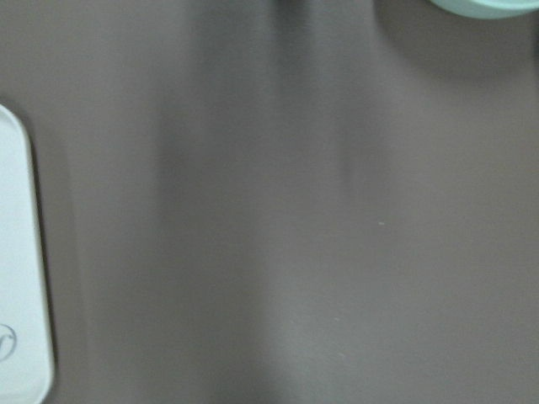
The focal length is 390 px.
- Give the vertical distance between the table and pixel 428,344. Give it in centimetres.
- 0.0 cm
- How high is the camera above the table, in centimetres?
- 27.6 cm
